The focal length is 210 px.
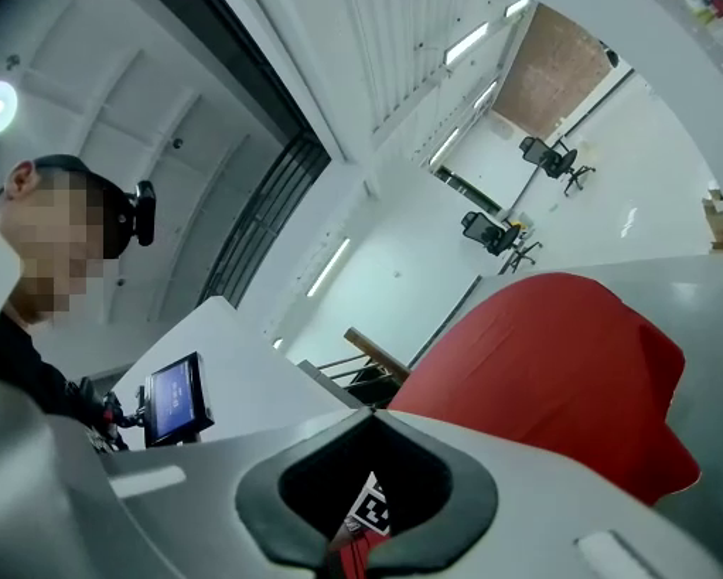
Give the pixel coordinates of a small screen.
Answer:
(178, 397)

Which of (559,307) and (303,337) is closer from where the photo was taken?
(559,307)

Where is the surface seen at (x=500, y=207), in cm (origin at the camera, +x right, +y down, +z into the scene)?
(405.2, -251.3, 547.5)

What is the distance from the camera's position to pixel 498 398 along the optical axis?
0.362 metres

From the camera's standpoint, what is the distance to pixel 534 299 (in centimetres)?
47.9

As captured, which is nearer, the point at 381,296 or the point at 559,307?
the point at 559,307

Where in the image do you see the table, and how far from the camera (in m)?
(559, 363), 0.274 m

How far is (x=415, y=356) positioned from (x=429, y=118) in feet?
14.666

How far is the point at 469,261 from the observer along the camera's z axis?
346.2 cm

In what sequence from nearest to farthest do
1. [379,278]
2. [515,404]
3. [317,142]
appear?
[515,404]
[317,142]
[379,278]

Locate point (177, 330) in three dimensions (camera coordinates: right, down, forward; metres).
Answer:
(-1.439, 0.290, 1.380)

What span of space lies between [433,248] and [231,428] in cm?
361.6

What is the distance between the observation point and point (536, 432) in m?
0.224

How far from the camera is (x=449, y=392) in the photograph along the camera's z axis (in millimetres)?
566

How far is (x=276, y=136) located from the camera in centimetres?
377.8

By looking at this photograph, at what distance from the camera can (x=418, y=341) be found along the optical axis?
3640 mm

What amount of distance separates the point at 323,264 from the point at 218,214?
142.72 inches

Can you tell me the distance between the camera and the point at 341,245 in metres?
3.282

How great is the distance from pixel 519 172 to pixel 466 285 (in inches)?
192.86
